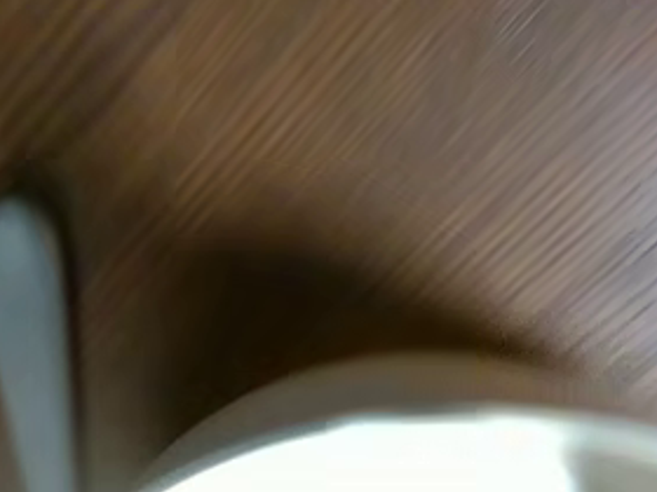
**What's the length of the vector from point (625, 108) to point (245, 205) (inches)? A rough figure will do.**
3 inches

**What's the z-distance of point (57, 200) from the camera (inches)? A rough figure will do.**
7 inches

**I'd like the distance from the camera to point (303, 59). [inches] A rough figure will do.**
7 inches

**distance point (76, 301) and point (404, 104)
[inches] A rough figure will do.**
3 inches

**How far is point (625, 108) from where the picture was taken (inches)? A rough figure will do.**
7 inches

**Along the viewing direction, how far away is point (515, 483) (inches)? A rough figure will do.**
7 inches

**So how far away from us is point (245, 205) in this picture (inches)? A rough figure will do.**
7 inches

